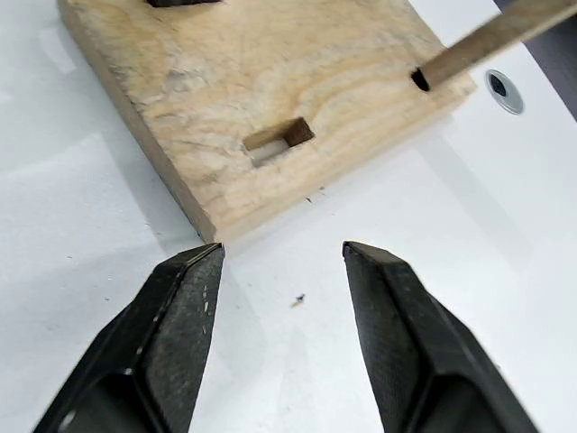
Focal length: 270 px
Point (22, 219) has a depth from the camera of 0.11 metres.
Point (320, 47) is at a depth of 0.16 metres.
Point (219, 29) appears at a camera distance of 0.13 metres.
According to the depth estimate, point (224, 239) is 0.12 metres from the camera.
